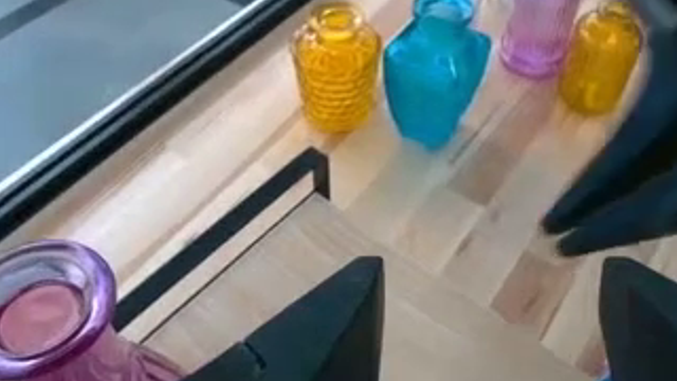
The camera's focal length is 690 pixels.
need distance the surface at [204, 257] to the surface at [123, 128]
No need to be exact. Answer in a sentence. Answer: As the crow flies, the surface at [204, 257] to the surface at [123, 128] is 12 in.
need distance the surface at [125, 200] to the surface at [371, 318]
No need to be exact. Answer in a sentence. Answer: As the crow flies, the surface at [125, 200] to the surface at [371, 318] is 19 in.
need distance the surface at [534, 324] to the surface at [314, 58]
No need to be exact. Answer in a sentence. Answer: As the crow flies, the surface at [534, 324] to the surface at [314, 58] is 10 in.
Compute the depth of the surface at [123, 128] in camera coordinates. No need to be exact. Answer in a sentence. Answer: Relative to the camera, the surface at [123, 128] sits at a depth of 23 in.
What's farther from the viewpoint: the surface at [371, 318] or the surface at [204, 257]? Answer in a sentence. Answer: Between the surface at [371, 318] and the surface at [204, 257], the one lying at greater depth is the surface at [204, 257].
What depth would a depth sensor at the camera report for the surface at [422, 51]? No need to be exact. Answer in a sentence. Answer: The surface at [422, 51] lies at roughly 20 in from the camera.
What is the depth value of the surface at [534, 324]? No need to be exact. Answer in a sentence. Answer: The distance between the lens and the surface at [534, 324] is 19 in.
